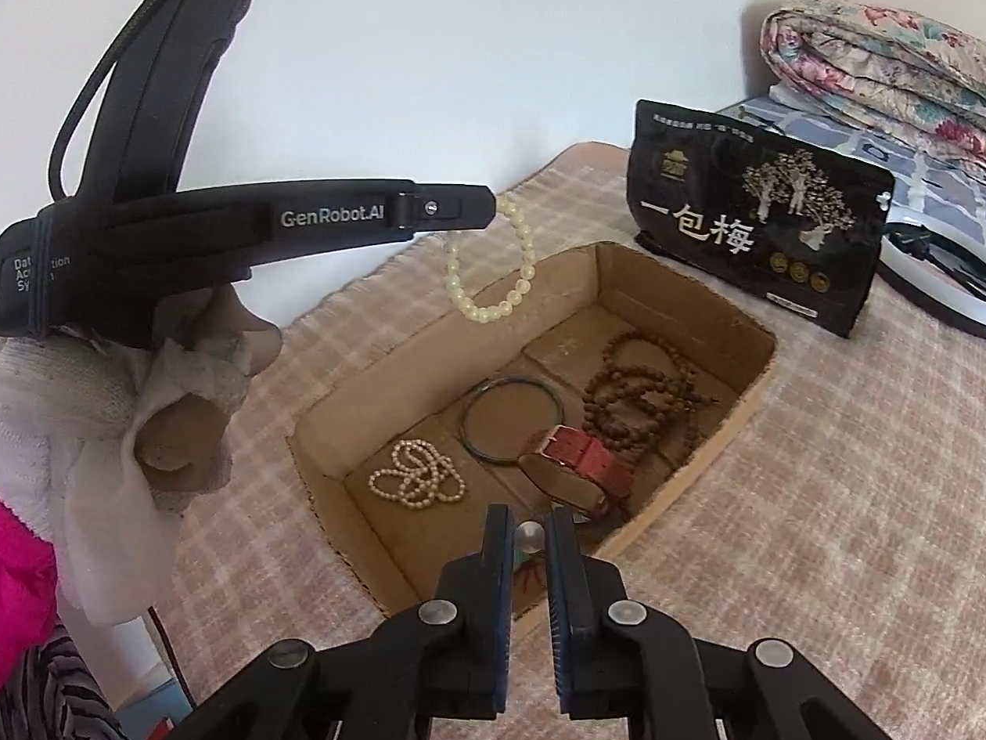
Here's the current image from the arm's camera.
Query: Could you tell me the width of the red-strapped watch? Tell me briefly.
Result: I'd put it at 0.052 m.
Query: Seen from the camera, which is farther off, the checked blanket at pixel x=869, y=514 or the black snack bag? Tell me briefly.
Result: The black snack bag is further.
